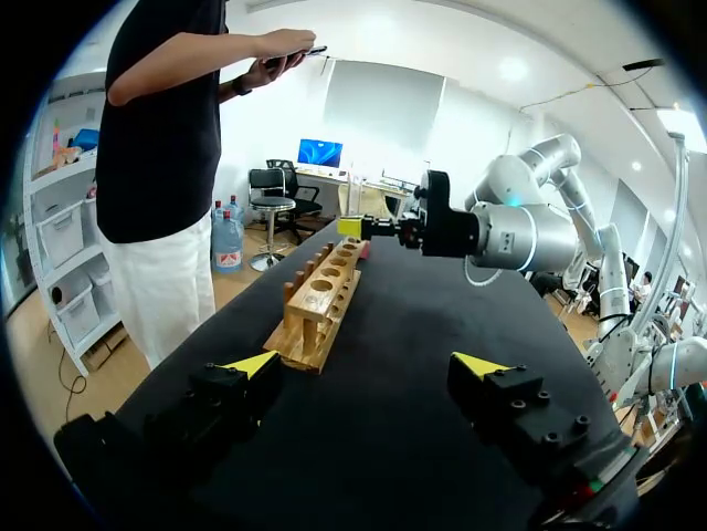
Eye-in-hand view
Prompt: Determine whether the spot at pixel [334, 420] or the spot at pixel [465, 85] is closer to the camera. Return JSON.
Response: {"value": "spot at pixel [334, 420]"}

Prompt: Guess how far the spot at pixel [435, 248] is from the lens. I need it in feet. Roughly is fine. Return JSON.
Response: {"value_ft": 1}

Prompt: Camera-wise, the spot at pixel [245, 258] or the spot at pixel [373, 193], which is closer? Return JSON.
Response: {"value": "spot at pixel [245, 258]"}

